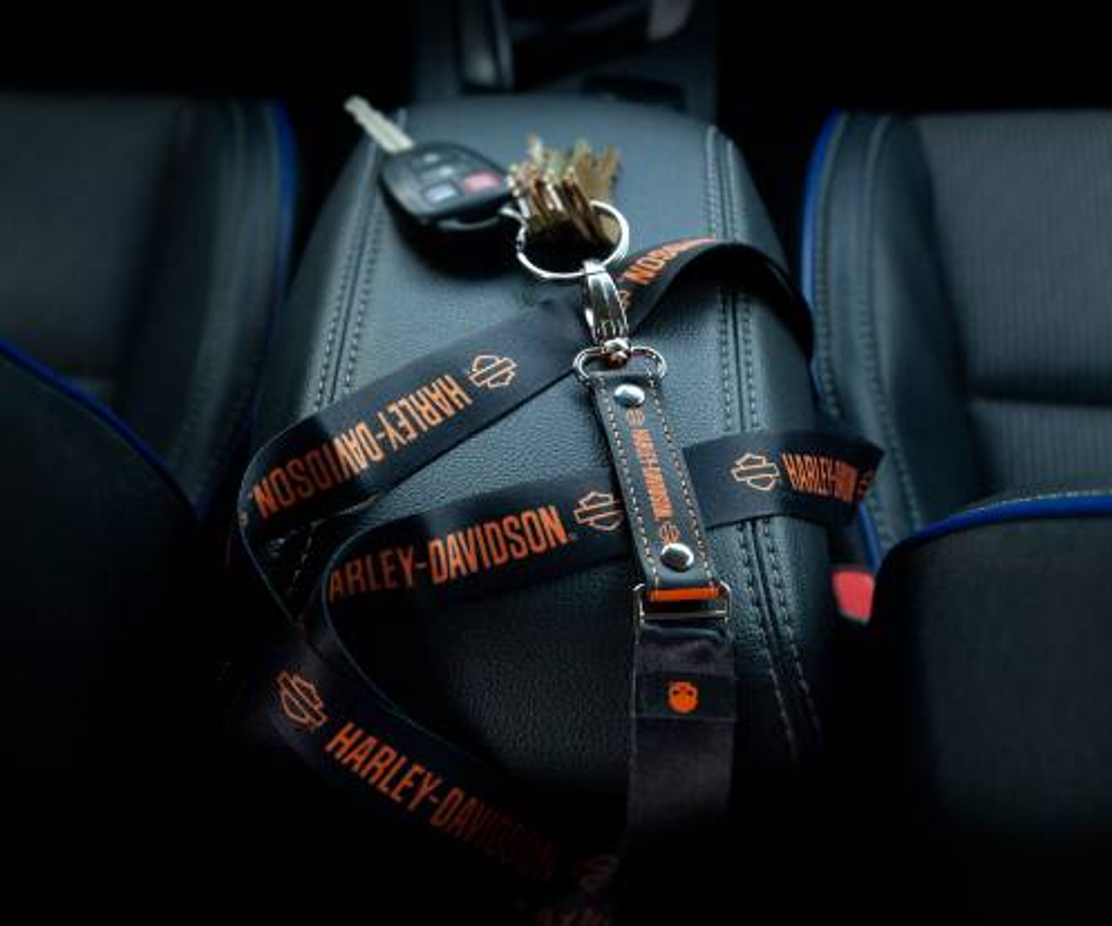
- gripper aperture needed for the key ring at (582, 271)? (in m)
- 0.028 meters
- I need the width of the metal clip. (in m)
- 0.012 meters
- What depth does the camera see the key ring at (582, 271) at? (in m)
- 0.591 meters
